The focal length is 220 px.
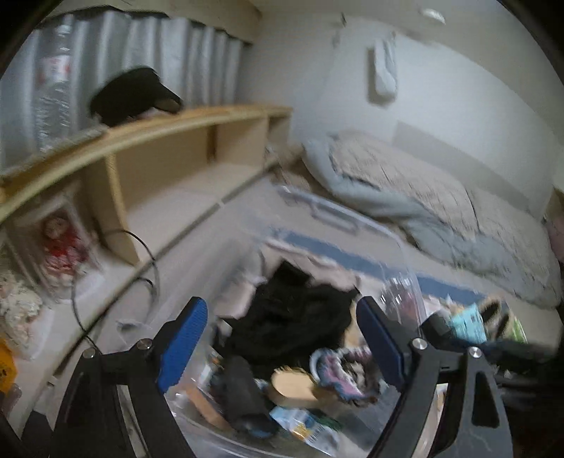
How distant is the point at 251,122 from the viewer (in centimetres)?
80.6

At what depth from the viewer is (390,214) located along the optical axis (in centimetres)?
68.8

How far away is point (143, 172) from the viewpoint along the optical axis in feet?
1.916

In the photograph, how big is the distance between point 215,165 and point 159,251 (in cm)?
58.9

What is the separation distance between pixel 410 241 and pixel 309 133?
771 mm

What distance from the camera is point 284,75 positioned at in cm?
91.6

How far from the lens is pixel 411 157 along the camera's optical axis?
78.4 centimetres

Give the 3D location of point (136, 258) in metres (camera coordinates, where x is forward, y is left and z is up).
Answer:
(0.385, 0.303, -0.036)

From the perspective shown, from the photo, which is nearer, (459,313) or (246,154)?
(459,313)

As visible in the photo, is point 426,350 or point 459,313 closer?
point 426,350

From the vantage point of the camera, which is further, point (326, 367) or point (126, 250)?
point (126, 250)

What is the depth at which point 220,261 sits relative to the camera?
0.487 m

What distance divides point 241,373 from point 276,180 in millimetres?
727

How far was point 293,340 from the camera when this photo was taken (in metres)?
0.284

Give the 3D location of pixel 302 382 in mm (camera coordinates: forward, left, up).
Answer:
(228, -29, -176)

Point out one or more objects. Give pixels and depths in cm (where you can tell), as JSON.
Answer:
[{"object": "clear plastic bin", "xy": [399, 248]}, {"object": "black cap", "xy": [130, 95], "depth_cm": 25.0}, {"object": "water bottle", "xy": [53, 95]}, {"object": "low wooden shelf", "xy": [169, 123], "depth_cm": 34.3}, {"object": "blue-bordered mat", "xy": [338, 254], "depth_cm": 56.8}]

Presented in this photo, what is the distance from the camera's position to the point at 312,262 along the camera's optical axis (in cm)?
50.6

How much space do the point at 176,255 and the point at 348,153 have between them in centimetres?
66.8
